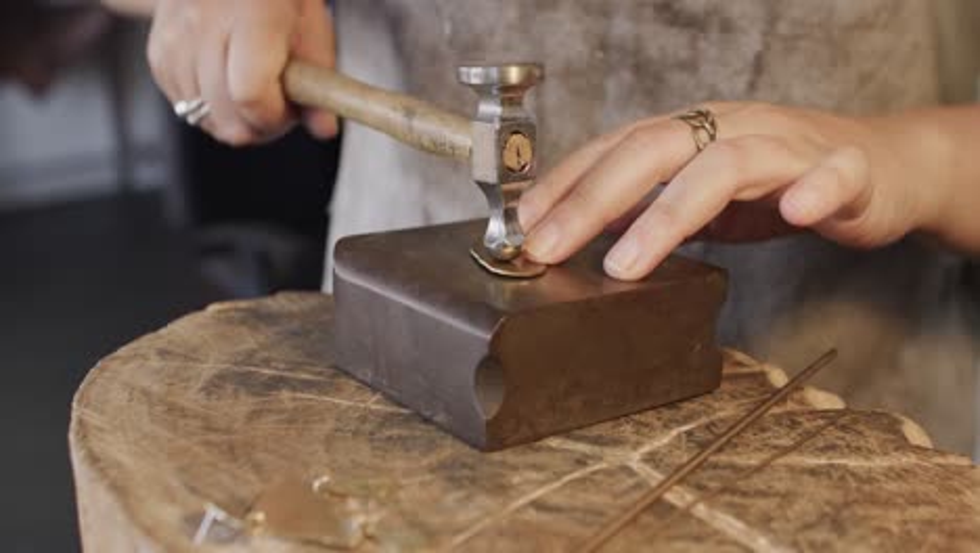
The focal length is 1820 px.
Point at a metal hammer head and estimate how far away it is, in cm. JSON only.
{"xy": [503, 147], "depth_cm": 70.2}
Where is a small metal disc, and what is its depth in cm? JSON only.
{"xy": [505, 267], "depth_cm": 70.7}
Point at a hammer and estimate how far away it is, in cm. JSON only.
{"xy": [451, 139], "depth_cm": 74.1}
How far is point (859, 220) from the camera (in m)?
0.742
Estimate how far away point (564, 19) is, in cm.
86.8
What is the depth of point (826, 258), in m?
0.853
